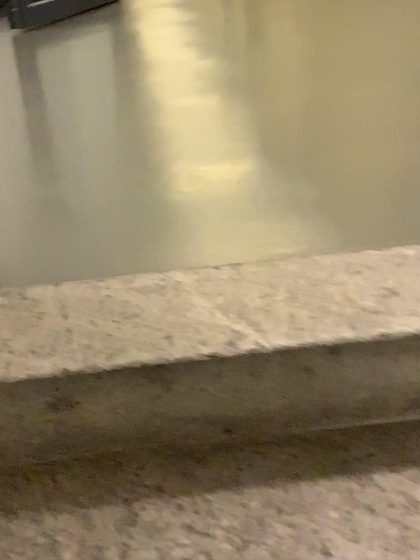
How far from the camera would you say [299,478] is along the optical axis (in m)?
1.18

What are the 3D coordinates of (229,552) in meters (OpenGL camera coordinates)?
(0.02, -0.35, -1.05)

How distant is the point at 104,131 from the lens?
2.25m

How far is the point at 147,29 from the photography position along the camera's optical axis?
11.7 feet

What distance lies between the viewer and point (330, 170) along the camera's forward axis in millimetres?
1840

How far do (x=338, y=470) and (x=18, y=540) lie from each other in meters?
0.45

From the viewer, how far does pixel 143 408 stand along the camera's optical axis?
1.19m

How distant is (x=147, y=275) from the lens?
56.9 inches

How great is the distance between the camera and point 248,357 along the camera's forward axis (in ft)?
3.92

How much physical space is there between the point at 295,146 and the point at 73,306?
86cm

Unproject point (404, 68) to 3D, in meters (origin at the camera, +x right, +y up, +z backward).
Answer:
(0.62, 0.67, -2.61)

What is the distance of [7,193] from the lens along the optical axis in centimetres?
187

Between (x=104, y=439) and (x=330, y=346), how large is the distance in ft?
1.18

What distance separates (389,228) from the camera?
5.05ft

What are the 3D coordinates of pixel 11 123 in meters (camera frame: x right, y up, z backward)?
(-0.59, 0.46, -2.41)
